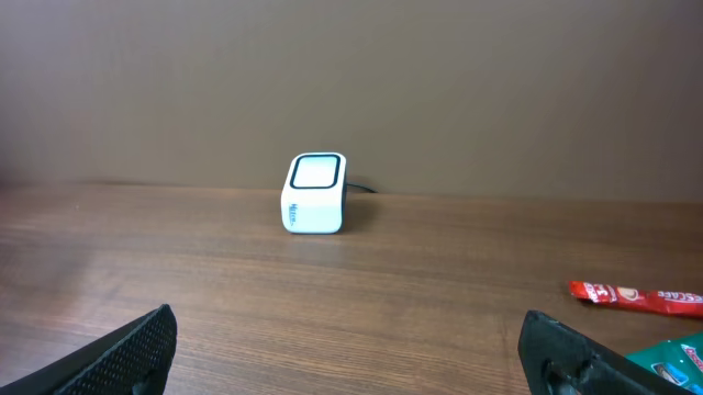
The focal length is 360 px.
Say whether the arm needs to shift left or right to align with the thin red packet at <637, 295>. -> right
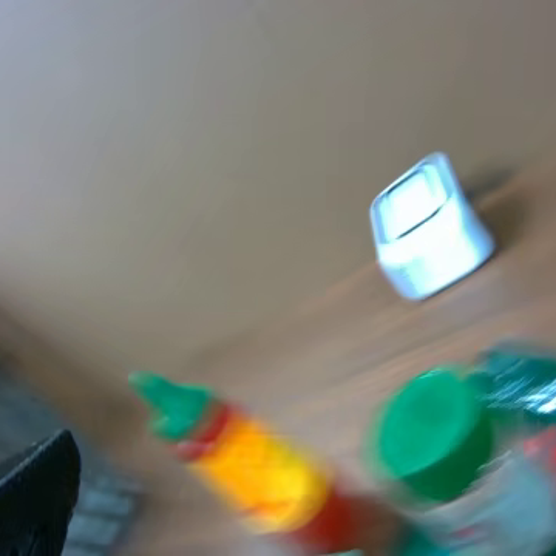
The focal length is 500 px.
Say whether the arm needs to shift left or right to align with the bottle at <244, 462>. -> left
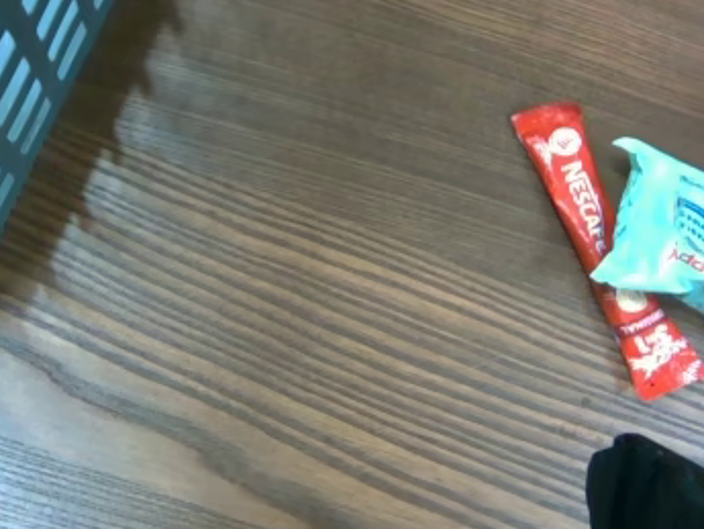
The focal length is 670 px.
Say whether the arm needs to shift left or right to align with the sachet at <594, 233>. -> right
